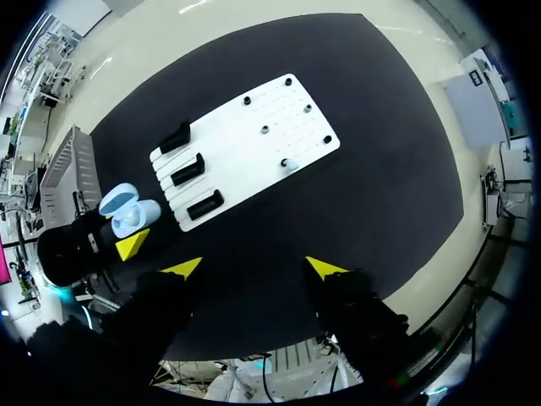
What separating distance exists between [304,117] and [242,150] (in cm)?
11.4

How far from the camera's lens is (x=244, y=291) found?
27.5cm

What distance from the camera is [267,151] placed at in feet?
0.875

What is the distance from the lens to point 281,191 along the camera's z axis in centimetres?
27.0

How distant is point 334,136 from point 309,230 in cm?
15.7

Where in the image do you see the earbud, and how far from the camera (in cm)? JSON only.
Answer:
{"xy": [290, 163], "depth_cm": 23.8}

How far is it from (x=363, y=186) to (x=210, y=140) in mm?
262

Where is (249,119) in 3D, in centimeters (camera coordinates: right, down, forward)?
(-1.7, -12.5, 26.7)

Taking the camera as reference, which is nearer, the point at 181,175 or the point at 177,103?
the point at 181,175

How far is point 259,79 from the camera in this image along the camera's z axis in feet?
0.882

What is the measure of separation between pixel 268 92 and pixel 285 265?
0.287m

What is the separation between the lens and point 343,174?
0.265 meters

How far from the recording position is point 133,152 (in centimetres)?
28.2

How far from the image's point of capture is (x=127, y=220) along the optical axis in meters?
0.126

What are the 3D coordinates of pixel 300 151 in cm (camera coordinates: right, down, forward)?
(6.1, -7.1, 26.5)

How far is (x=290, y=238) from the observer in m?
0.270
